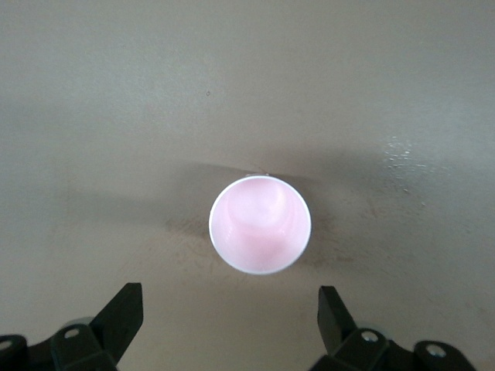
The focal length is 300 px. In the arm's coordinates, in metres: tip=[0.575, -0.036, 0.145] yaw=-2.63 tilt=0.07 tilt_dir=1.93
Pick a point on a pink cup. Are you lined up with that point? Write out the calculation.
Pink cup: at (261, 224)
Going straight down, the gripper lands at: (241, 226)
Error right in the picture ≈ 0.019 m
Error up in the picture ≈ 0.002 m
Picture right, in the arm's axes = (cos(yaw), sin(yaw)) = (cos(-2.63), sin(-2.63)) = (-0.872, -0.490)
Picture up, in the arm's axes = (-sin(yaw), cos(yaw)) = (0.490, -0.872)
Move = error right × picture right + error up × picture up = 0.019 × (-0.872, -0.490) + 0.002 × (0.490, -0.872) = (-0.016, -0.011) m
New position = tip + move = (0.575, -0.036) + (-0.016, -0.011) = (0.559, -0.047) m
Distance to move = √((-0.016)² + (-0.011)²) = 0.019 m
Lined up (within 0.02 m)? 0.019 < 0.02, so yes
